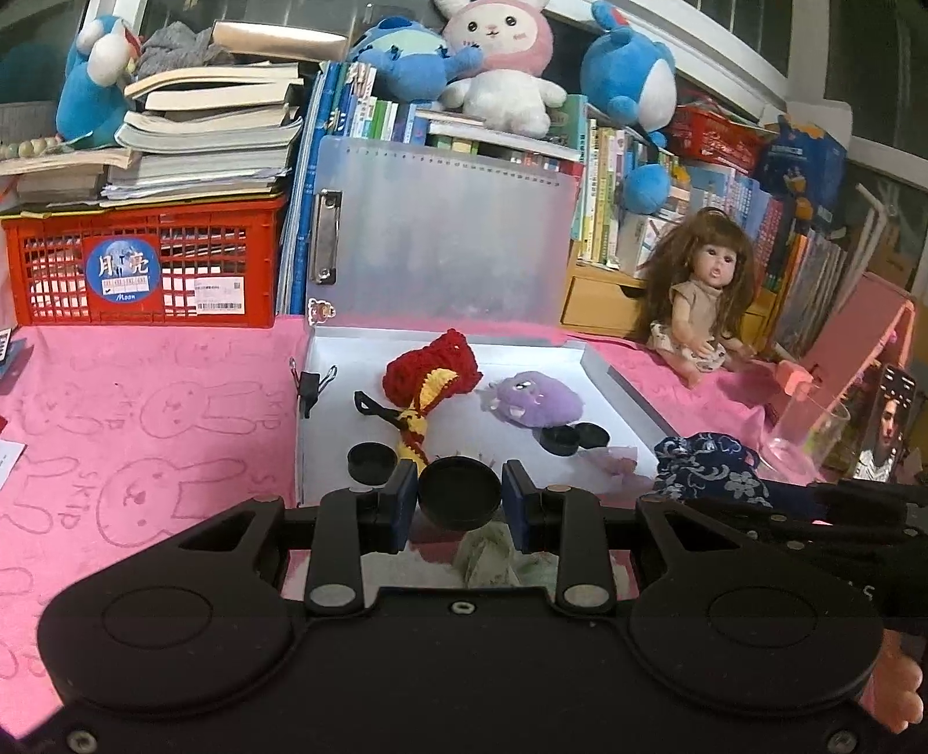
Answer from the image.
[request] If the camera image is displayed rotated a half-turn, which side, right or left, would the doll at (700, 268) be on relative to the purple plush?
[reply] left
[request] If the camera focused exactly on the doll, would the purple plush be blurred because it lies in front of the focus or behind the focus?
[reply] in front of the focus
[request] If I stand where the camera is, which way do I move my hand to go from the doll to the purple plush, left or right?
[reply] left
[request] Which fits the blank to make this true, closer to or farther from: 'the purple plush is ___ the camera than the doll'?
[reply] closer to
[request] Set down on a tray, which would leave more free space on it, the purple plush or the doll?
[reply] the purple plush
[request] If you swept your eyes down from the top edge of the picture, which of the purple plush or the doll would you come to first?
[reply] the doll
